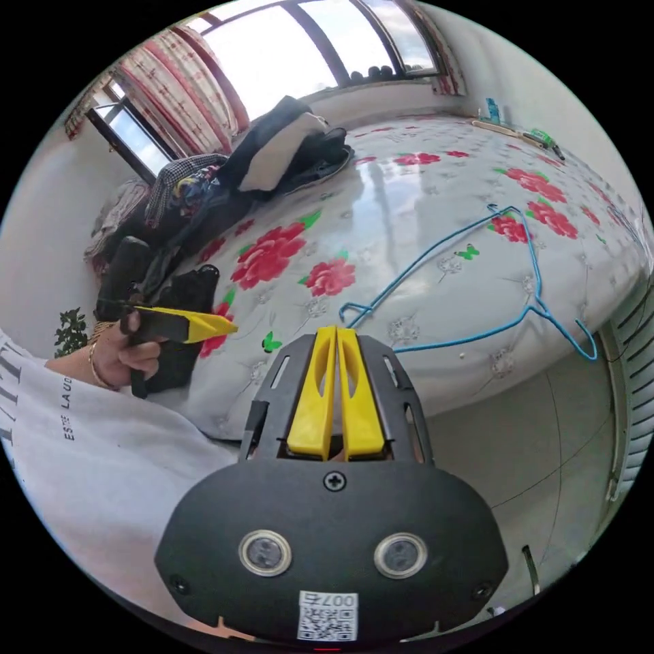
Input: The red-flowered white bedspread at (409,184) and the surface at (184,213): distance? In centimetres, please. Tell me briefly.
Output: Best guess: 83.1cm.
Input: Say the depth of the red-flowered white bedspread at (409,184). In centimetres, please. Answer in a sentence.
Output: It's roughly 38.5cm from the lens.
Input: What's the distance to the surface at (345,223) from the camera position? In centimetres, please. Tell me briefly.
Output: Around 38.2cm.
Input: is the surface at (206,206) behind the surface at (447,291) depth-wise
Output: yes
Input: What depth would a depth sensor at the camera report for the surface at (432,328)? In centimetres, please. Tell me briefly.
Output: Roughly 21.8cm.
